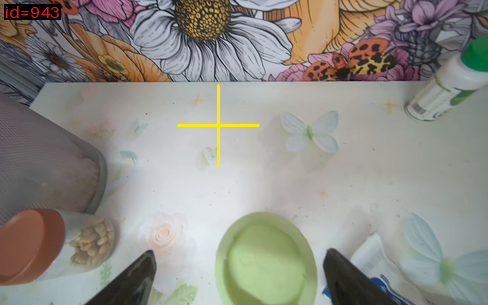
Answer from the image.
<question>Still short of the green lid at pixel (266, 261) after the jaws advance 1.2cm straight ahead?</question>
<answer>Yes.</answer>
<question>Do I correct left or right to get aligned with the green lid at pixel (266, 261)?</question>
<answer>Right.</answer>
